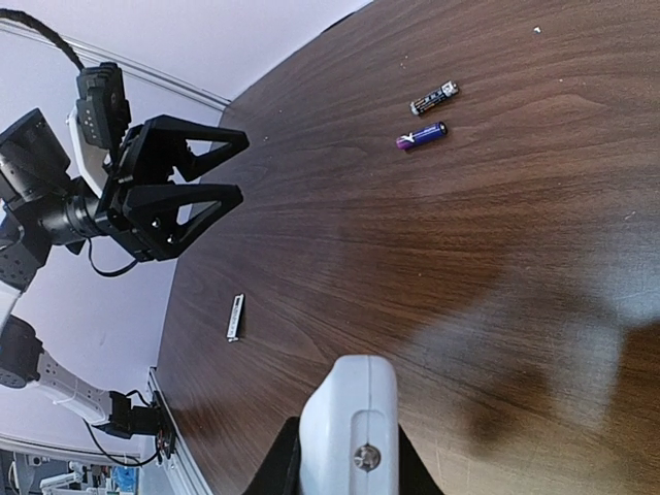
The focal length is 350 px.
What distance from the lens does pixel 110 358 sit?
717 millimetres

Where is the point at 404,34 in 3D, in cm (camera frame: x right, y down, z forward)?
(7.2, -21.7, 31.1)

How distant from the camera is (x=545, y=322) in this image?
15.7 cm

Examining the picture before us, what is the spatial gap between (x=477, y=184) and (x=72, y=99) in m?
0.907

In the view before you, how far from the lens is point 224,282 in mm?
500

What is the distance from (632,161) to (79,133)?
32.4 cm

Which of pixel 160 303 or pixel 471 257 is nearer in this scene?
pixel 471 257

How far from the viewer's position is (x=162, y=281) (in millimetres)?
798

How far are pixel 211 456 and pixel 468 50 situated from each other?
0.564m

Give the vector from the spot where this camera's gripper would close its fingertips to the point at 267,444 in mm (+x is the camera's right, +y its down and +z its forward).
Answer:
(-71, 151, 224)

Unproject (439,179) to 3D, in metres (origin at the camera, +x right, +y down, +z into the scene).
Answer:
(0.074, -0.046, 0.237)

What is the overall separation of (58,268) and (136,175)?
0.659 m

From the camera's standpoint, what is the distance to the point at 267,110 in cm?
55.3

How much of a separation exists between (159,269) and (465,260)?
2.568 ft

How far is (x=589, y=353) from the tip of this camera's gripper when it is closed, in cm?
12.9

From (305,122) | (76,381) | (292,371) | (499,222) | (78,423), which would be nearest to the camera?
(499,222)

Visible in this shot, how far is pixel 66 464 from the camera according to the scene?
922 millimetres

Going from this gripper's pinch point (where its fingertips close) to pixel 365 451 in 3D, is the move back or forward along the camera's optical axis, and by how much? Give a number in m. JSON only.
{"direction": "back", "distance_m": 0.028}

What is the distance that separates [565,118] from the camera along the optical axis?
16.8 cm

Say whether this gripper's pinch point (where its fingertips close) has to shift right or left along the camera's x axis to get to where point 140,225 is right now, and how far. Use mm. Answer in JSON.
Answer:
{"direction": "left", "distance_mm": 133}

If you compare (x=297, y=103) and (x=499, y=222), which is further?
(x=297, y=103)

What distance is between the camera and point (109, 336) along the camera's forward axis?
28.20 inches

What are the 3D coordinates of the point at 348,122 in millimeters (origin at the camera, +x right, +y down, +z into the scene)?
(13, -127, 347)

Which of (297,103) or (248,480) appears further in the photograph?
(297,103)

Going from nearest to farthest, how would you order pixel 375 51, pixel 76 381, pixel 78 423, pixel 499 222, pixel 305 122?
1. pixel 499 222
2. pixel 375 51
3. pixel 305 122
4. pixel 76 381
5. pixel 78 423

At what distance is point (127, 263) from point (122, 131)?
2.152 ft

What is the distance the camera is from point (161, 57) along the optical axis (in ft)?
2.272
